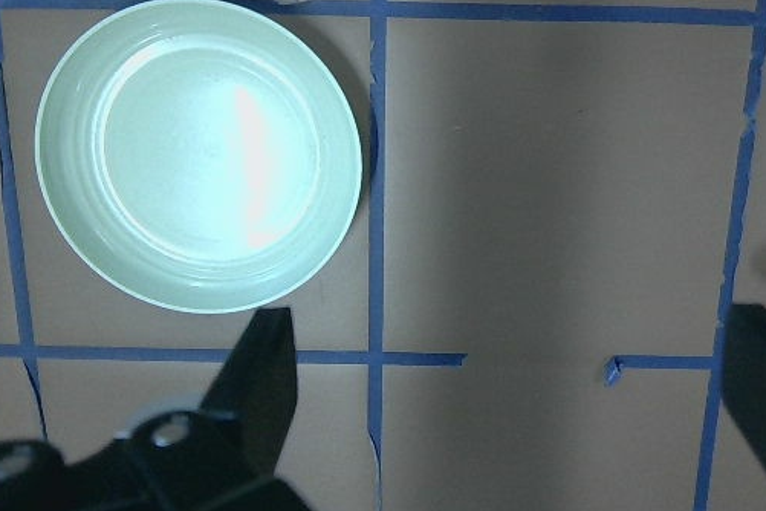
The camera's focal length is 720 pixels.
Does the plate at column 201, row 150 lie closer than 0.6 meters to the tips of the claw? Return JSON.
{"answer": true}
